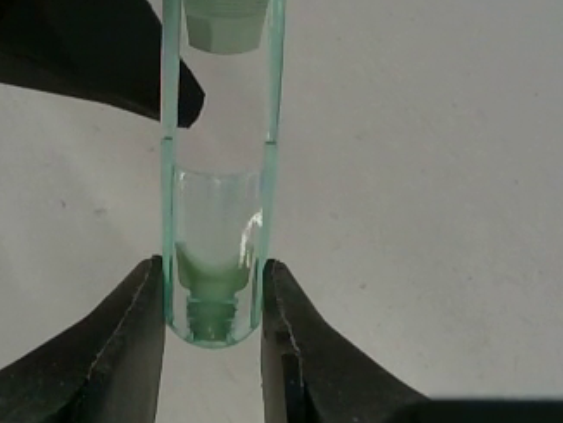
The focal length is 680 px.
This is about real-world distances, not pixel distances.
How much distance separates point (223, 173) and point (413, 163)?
0.261 m

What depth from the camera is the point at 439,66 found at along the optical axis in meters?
0.420

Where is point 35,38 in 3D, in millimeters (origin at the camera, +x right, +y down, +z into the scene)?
(-74, -52, 199)

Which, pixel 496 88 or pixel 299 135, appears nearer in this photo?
pixel 299 135

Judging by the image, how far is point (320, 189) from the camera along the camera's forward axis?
369 millimetres

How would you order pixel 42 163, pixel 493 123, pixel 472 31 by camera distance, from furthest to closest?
1. pixel 472 31
2. pixel 493 123
3. pixel 42 163

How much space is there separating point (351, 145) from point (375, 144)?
0.014 m

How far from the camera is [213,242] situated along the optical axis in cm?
14.3

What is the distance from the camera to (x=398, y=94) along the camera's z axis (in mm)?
406

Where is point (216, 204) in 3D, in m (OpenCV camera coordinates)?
(-0.014, -0.001, 0.142)

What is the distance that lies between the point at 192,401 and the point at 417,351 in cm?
11.4

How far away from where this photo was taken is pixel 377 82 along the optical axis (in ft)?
1.336

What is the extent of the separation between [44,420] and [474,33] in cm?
42.2

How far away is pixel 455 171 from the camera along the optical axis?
15.34 inches

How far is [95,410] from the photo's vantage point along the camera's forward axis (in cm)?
7.5

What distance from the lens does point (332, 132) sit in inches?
15.19

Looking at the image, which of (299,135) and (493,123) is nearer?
(299,135)

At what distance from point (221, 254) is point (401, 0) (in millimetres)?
340

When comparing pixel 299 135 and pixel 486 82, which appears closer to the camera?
pixel 299 135

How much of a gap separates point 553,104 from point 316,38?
15.1 centimetres

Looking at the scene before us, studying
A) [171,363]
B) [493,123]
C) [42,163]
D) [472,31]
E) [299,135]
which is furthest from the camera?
[472,31]

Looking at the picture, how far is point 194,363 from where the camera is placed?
12.52 inches

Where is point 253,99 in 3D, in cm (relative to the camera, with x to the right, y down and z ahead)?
(-0.6, -2.3, 14.0)
